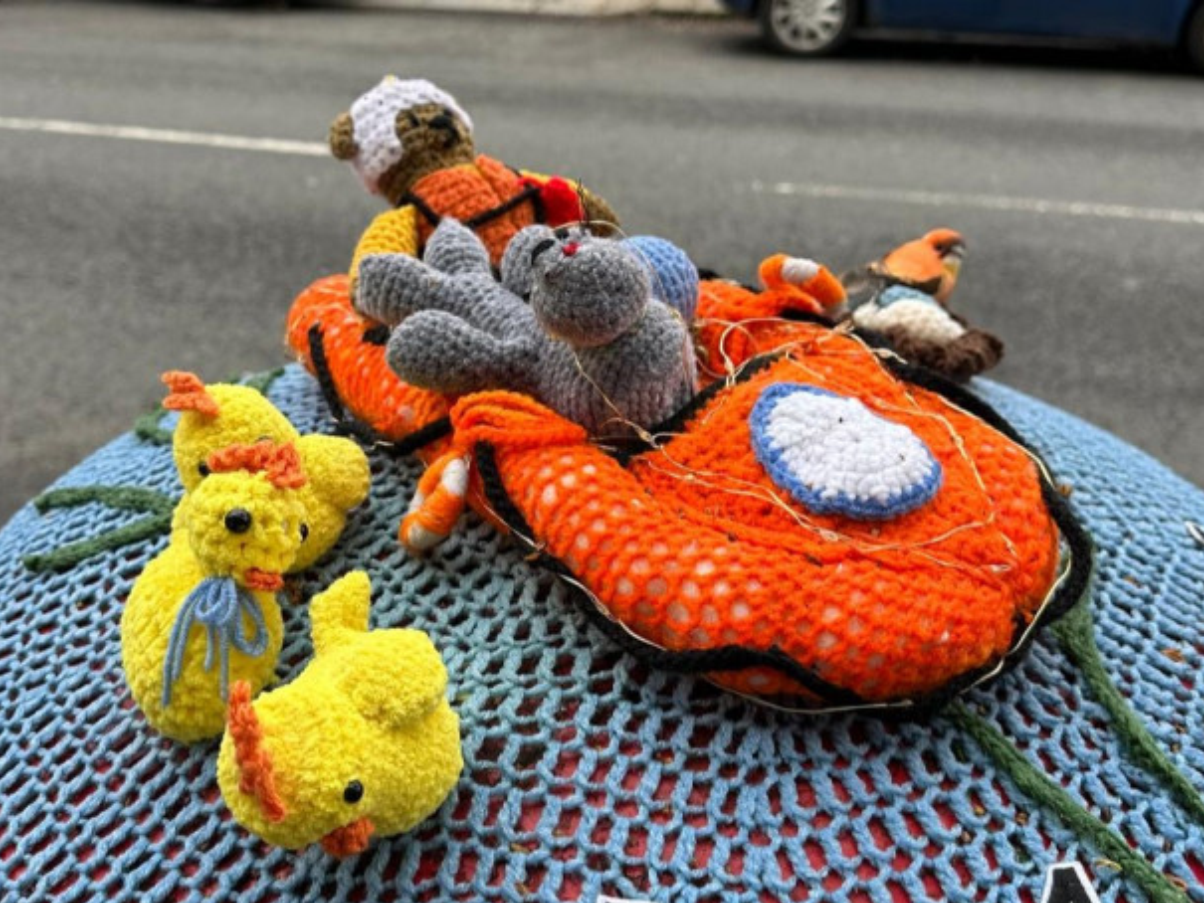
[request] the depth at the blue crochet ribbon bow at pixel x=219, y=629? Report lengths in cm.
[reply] 55.9 cm, roughly.
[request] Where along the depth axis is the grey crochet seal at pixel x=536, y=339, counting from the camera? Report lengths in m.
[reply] The camera is 0.619 m from the grey crochet seal at pixel x=536, y=339.
